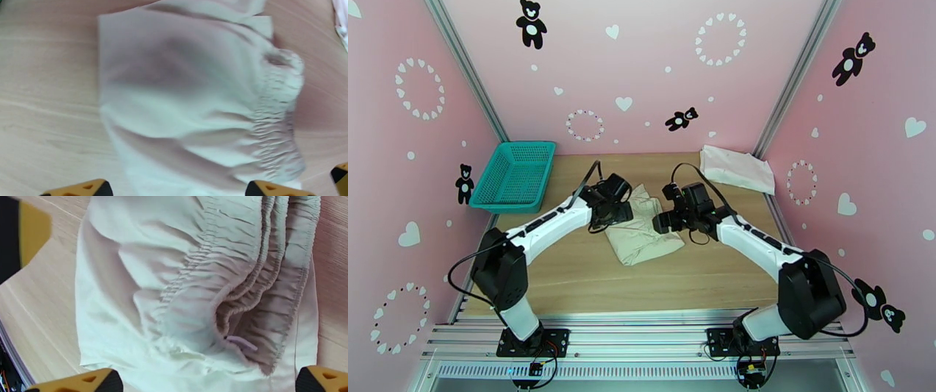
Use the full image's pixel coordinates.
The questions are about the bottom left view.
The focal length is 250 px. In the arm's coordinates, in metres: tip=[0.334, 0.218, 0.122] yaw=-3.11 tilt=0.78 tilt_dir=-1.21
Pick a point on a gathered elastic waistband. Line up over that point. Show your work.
Gathered elastic waistband: at (256, 253)
Going straight down, the gripper lands at: (237, 364)
Offset right in the picture ≈ 0.012 m
Offset up in the picture ≈ 0.070 m
Picture right, in the arm's axes = (cos(yaw), sin(yaw)) = (cos(-3.11), sin(-3.11)) = (-1.000, -0.032)
Picture up, in the arm's axes = (-sin(yaw), cos(yaw)) = (0.032, -1.000)
Move = offset right * picture right + offset up * picture up = 0.012 * (-1.000, -0.032) + 0.070 * (0.032, -1.000) = (-0.010, -0.070) m
New position = tip + move = (0.334, 0.218) + (-0.010, -0.070) = (0.324, 0.148) m
Distance to move = sqrt((-0.010)^2 + (-0.070)^2) = 0.071 m
Lined up before the move (within 0.02 m)? 0.071 >= 0.02, so no
